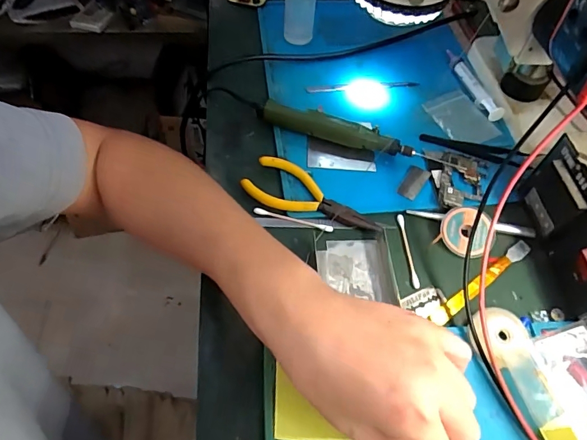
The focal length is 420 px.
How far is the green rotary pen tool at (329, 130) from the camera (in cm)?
42.5
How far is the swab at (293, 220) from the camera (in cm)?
37.2
